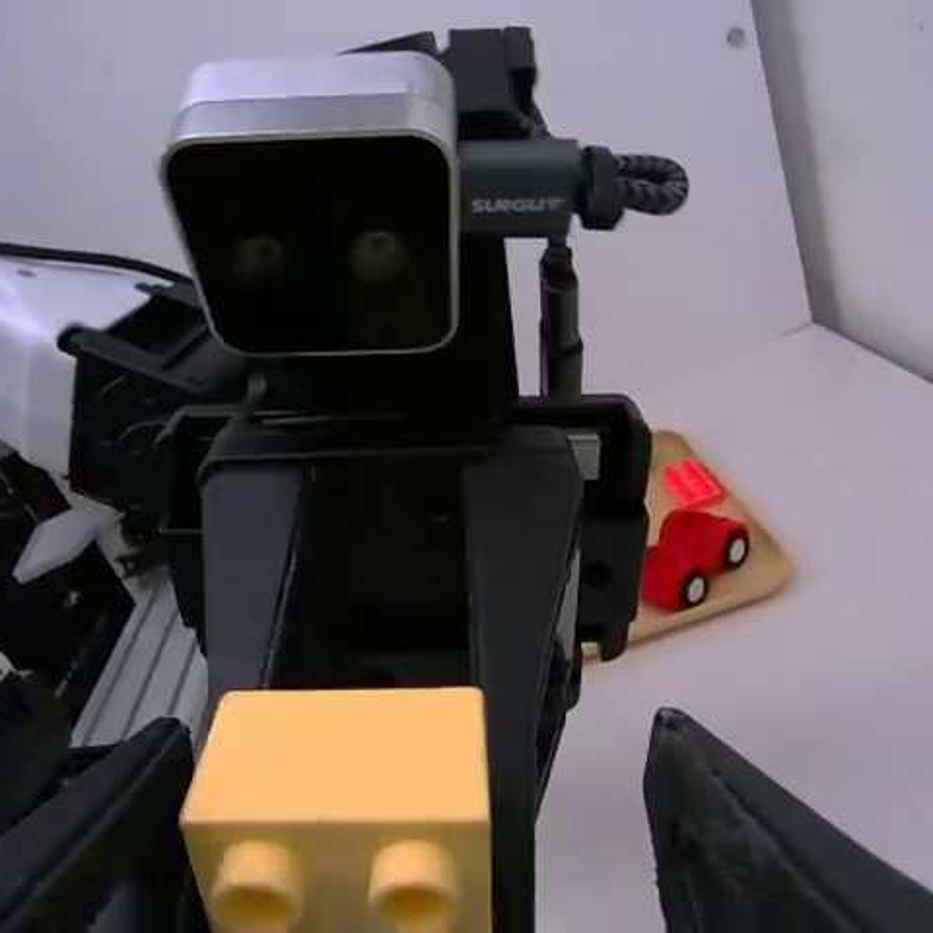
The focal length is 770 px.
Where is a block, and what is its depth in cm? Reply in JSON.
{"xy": [337, 797], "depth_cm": 7.8}
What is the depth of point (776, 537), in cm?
54.8
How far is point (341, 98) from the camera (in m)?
0.105
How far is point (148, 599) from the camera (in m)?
0.821
